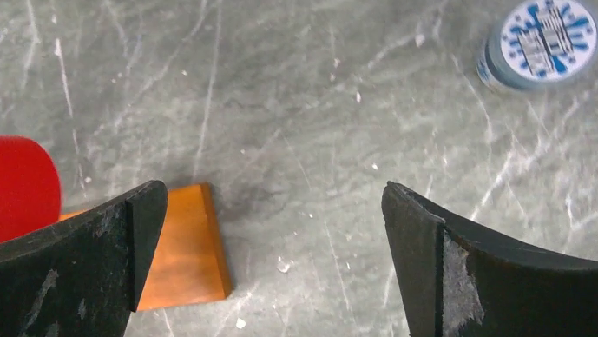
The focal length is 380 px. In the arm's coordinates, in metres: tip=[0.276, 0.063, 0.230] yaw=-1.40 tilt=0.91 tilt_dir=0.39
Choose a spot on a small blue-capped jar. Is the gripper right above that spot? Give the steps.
Small blue-capped jar: at (540, 46)
Where the gripper would land: (346, 165)
Gap right in the image ≈ 0.142 m
Gap up in the image ≈ 0.087 m
Image right, in the arm's axes = (cos(yaw), sin(yaw)) = (cos(-1.40), sin(-1.40)) = (0.170, -0.985)
Image up, in the arm's axes = (-sin(yaw), cos(yaw)) = (0.985, 0.170)
Move = gap right * image right + gap up * image up = 0.142 * (0.170, -0.985) + 0.087 * (0.985, 0.170) = (0.110, -0.125) m
Goal = tip + move = (0.276, 0.063) + (0.110, -0.125) = (0.386, -0.062) m
Distance to move = sqrt(0.110^2 + (-0.125)^2) = 0.167 m
Lined up (within 0.02 m)? 0.167 >= 0.02, so no
